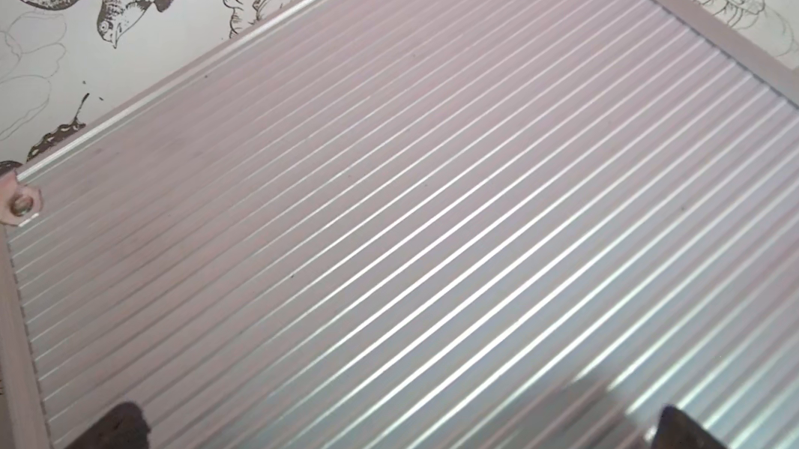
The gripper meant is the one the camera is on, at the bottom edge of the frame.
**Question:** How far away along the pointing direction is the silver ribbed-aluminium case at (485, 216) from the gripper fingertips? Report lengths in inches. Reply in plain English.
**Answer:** The axial distance from the jaws to the silver ribbed-aluminium case at (485, 216) is 1.7 inches.

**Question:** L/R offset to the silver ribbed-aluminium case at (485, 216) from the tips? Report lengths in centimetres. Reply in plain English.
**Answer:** The side-to-side move that centers the gripper on the silver ribbed-aluminium case at (485, 216) is 2.2 centimetres right.

